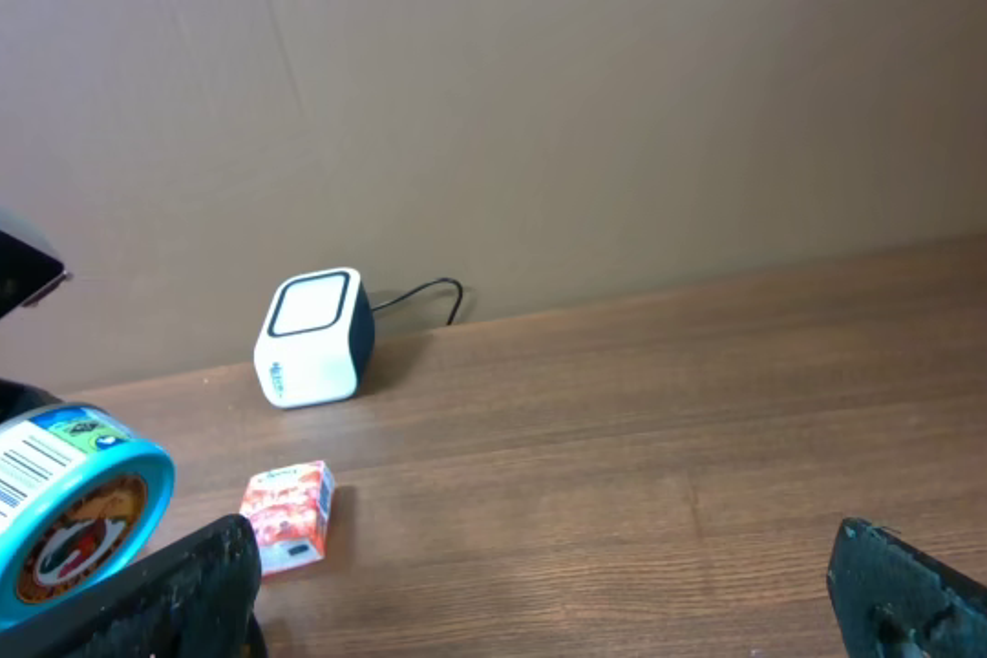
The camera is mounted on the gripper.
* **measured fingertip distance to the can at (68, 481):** 0.179 m
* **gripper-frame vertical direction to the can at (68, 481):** down
